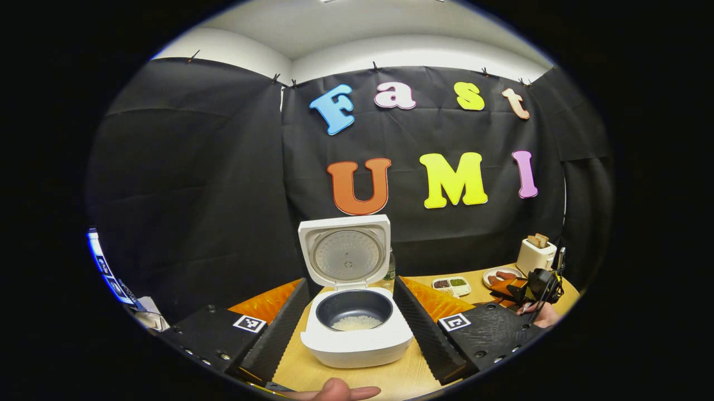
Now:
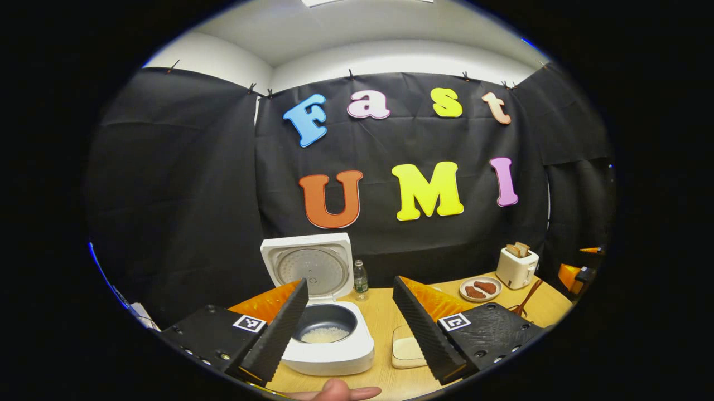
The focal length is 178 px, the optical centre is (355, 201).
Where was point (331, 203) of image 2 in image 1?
[359, 189]
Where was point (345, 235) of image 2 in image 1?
[384, 216]
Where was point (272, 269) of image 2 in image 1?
[307, 252]
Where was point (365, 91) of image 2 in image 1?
[390, 82]
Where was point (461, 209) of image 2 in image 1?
[485, 199]
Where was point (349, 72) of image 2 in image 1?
[373, 64]
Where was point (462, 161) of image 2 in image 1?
[486, 152]
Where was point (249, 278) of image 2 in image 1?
[274, 265]
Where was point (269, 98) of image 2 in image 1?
[293, 88]
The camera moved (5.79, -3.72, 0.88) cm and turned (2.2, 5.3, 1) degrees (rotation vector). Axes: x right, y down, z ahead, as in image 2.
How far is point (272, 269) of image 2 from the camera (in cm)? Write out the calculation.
Match in image 1: (307, 252)
Lens distortion: too large to triangulate
Estimated depth ≈ 38.5 cm
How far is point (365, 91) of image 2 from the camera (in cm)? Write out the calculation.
Match in image 1: (390, 82)
Lens distortion: too large to triangulate
Estimated depth ≈ 82.1 cm
